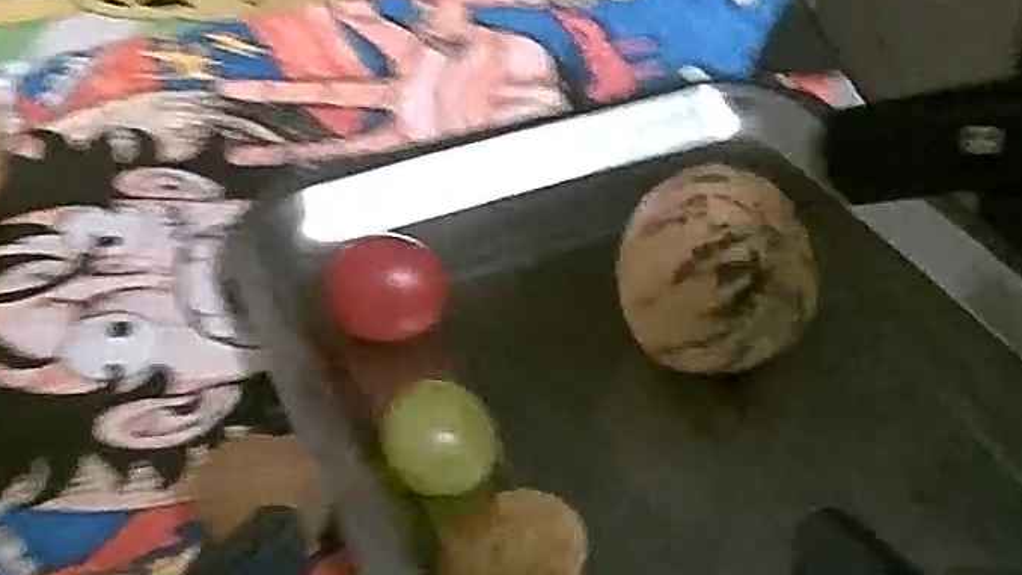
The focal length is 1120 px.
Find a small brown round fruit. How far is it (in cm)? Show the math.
Position in the image: (517, 556)
Edge pixels: (441, 543), (584, 567)
Size in the image = sqrt((584 - 441)**2 + (567 - 543)**2) = 145 px
True size ~ 2.9 cm
Depth = focal length * true size / size in the image = 1120 * 2.9 / 145 = 22.4 cm
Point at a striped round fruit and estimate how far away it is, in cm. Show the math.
Position in the image: (718, 282)
Edge pixels: (717, 165), (717, 373)
Size in the image = 373 - 165 = 208 px
True size ~ 5.2 cm
Depth = focal length * true size / size in the image = 1120 * 5.2 / 208 = 28.0 cm
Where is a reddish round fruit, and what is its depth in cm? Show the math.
Position in the image: (383, 282)
Edge pixels: (324, 289), (446, 289)
Size in the image = 446 - 324 = 122 px
True size ~ 3.2 cm
Depth = focal length * true size / size in the image = 1120 * 3.2 / 122 = 29.4 cm
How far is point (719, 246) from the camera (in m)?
0.267
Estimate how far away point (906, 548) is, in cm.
23.8
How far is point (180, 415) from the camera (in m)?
0.267
